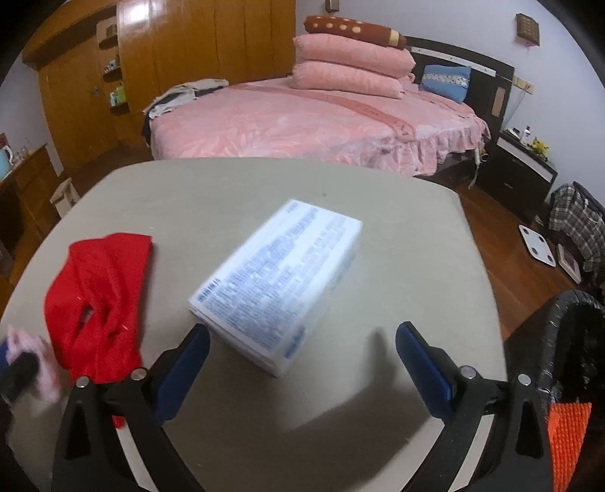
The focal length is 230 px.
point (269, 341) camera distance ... 10 cm
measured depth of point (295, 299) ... 11 cm
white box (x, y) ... (280, 280)
